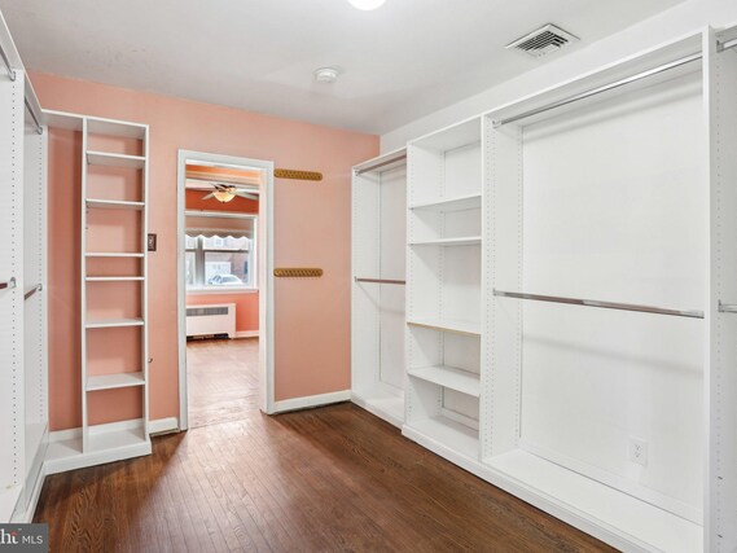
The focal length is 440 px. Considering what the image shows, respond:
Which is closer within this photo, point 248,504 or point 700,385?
point 700,385

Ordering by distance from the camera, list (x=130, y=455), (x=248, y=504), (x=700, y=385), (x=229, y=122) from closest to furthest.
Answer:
(x=700, y=385)
(x=248, y=504)
(x=130, y=455)
(x=229, y=122)

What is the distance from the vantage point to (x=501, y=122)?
2.71 m

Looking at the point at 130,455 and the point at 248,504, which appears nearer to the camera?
the point at 248,504

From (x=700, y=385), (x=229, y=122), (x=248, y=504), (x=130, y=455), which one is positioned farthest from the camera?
(x=229, y=122)

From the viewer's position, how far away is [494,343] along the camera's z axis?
8.92 feet

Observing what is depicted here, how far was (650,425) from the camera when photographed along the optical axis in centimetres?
221

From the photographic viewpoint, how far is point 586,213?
2512mm

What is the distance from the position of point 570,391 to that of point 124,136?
3452mm

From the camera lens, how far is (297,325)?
13.0ft

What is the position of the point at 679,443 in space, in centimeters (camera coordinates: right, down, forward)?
(149, 80, 210)

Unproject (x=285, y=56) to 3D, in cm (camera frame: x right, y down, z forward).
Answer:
(-51, -135, 271)

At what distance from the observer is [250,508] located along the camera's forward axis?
2.37 metres

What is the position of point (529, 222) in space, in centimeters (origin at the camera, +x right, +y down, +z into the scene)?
(103, -35, 282)

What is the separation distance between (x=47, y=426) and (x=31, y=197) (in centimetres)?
150

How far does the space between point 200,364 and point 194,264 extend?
2.77 m

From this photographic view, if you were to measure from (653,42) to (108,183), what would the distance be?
3.48 meters

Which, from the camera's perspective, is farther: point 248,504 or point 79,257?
point 79,257

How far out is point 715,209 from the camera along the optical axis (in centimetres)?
165

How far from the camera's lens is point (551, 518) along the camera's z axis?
2.25 metres

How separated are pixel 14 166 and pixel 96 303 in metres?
1.33

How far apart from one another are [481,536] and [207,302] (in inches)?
259

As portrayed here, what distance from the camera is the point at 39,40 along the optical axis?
99.4 inches
